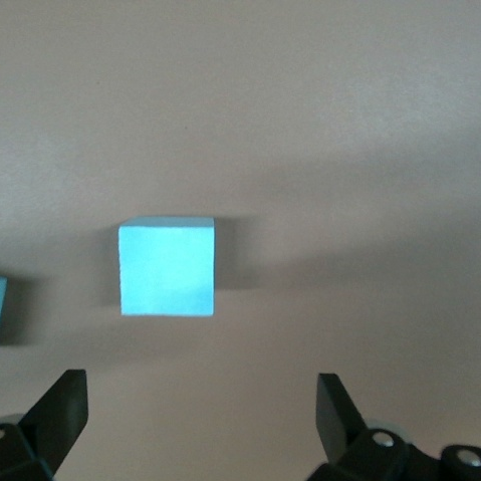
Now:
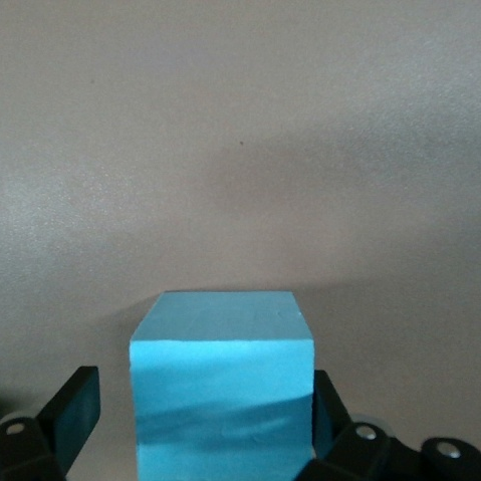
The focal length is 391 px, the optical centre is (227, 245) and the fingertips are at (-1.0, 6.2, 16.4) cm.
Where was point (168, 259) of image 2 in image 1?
[138, 195]
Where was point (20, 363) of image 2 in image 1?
[41, 254]
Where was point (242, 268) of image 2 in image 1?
[184, 204]
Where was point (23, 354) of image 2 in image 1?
[43, 249]
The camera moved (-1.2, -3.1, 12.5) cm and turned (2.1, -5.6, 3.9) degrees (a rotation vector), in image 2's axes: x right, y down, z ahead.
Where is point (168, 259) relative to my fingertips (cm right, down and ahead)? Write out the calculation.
Match in image 1: (138, 195)
Lens distortion: small
Without the rotation = (138, 195) rotated by (-2.1, 5.6, -3.9) degrees = (175, 215)
Shift in y = 215 - 259 = -44 px
Pixels from centre = 215 - 245 = -30 px
Depth = (focal length · move down - pixels from centre · move ahead) / shift = (391 · (-3.1) - (-30) · 12.5) / (-44) = (-1212.1 - (-375)) / (-44) = -837.1 / (-44) = 19.0 cm
Right of the camera = (x - centre x) · depth / focal length = (168 - 227) · 19.0 / 391 = -2.9 cm
Down from the camera = (y - centre y) · depth / focal length = (259 - 245) · 19.0 / 391 = 0.7 cm
From the fingertips = (right, down, depth) - fingertips = (-2.9, 0.7, 19.0) - (-1.0, 6.2, 16.4) = (-1.9, -5.5, 2.6) cm
Is that point where the fingertips would close? no
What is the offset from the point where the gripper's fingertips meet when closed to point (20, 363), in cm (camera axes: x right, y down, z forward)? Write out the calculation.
Match in image 1: (41, 254)
Lens distortion: small
Without the rotation = (41, 254) rotated by (-2.1, 5.6, -3.9) degrees = (87, 279)
Shift in y = 279 - 363 = -84 px
Pixels from centre = 279 - 245 = 34 px
Depth = (focal length · move down - pixels from centre · move ahead) / shift = (391 · (-3.1) - 34 · 12.5) / (-84) = (-1212.1 - 425) / (-84) = -1637.1 / (-84) = 19.5 cm
Right of the camera = (x - centre x) · depth / focal length = (20 - 227) · 19.5 / 391 = -10.3 cm
Down from the camera = (y - centre y) · depth / focal length = (363 - 245) · 19.5 / 391 = 5.9 cm
From the fingertips = (right, down, depth) - fingertips = (-10.3, 5.9, 19.5) - (-1.0, 6.2, 16.4) = (-9.3, -0.3, 3.1) cm
Is that point where the fingertips would close? no
